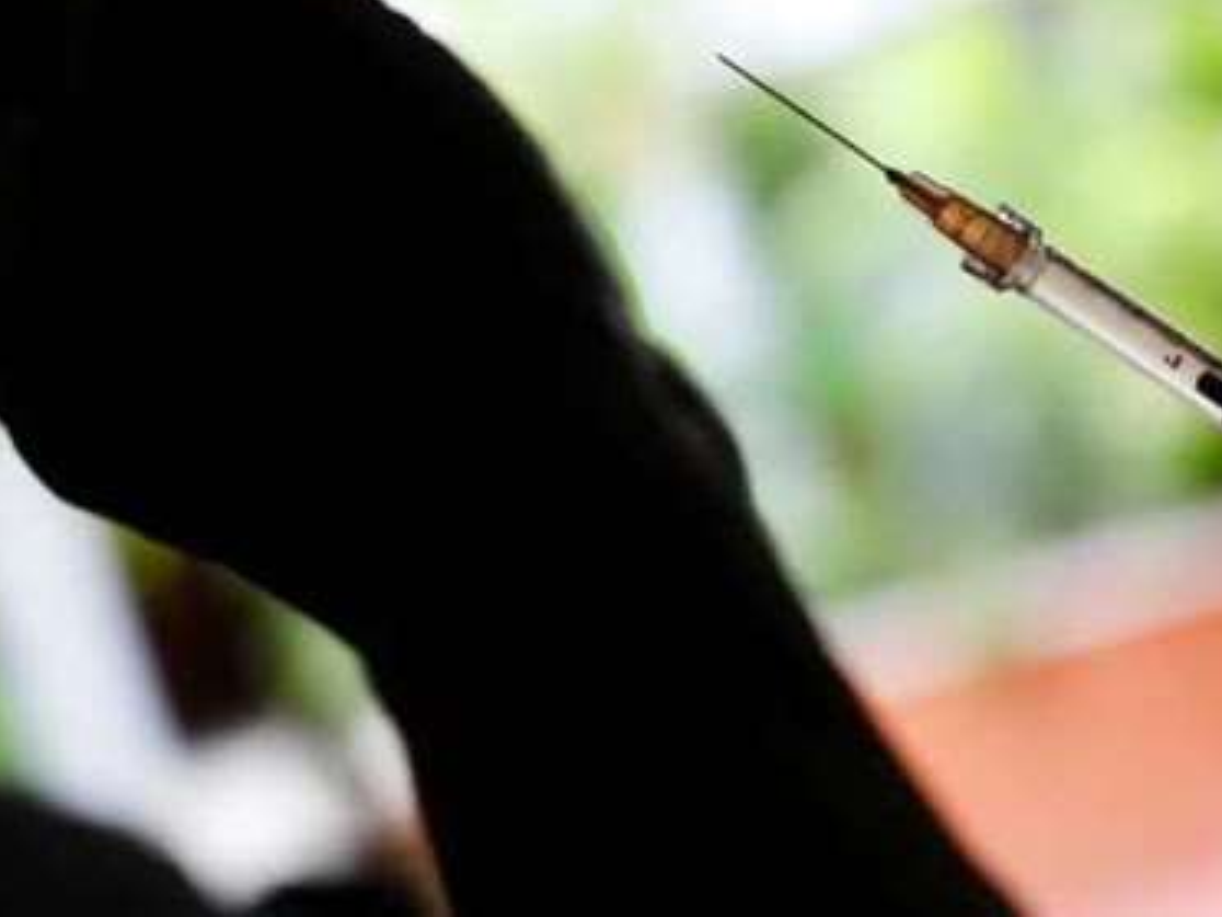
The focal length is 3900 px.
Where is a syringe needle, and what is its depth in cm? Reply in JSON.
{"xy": [809, 116], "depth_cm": 39.3}
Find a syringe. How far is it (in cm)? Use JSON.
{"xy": [1164, 353], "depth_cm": 37.0}
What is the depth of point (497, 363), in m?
0.356
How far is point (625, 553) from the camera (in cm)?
35.4
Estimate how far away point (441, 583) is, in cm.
34.6
